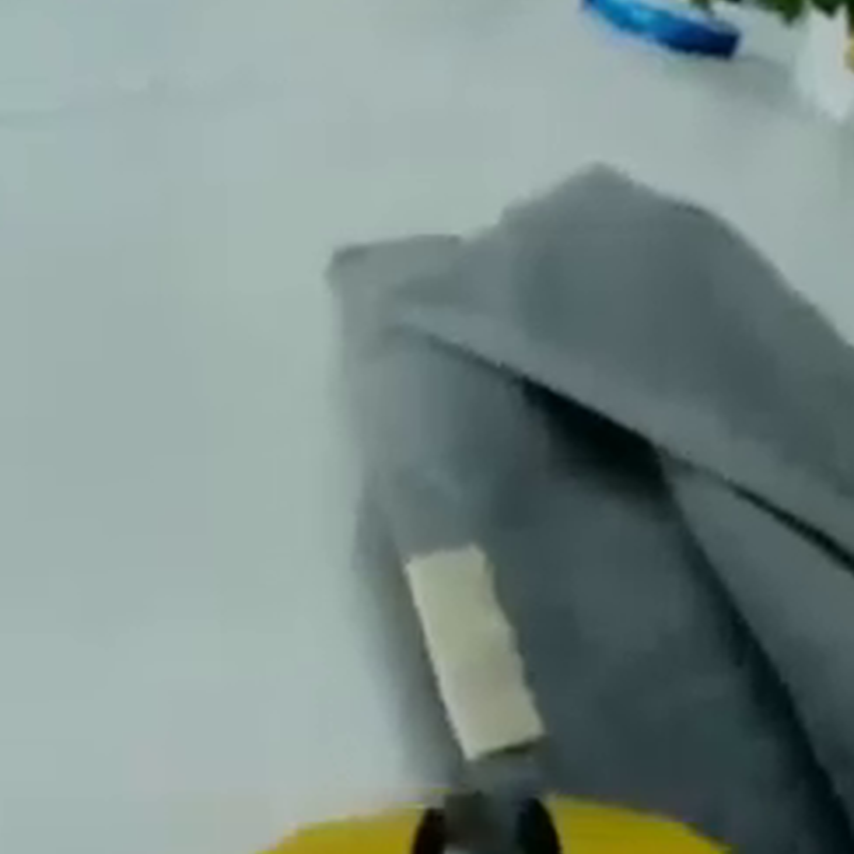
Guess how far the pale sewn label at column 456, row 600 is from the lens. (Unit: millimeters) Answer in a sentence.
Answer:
The pale sewn label at column 456, row 600 lies at roughly 148 mm from the camera.
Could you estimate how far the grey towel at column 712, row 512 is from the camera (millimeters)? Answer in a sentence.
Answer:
The camera is separated from the grey towel at column 712, row 512 by 159 mm.
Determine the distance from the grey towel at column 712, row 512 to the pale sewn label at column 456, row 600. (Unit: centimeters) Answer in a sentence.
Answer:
distance from the grey towel at column 712, row 512 to the pale sewn label at column 456, row 600 is roughly 6.0 cm
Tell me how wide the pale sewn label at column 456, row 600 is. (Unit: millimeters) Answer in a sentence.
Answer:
To fit around the pale sewn label at column 456, row 600, the fingers should spread 16 mm.
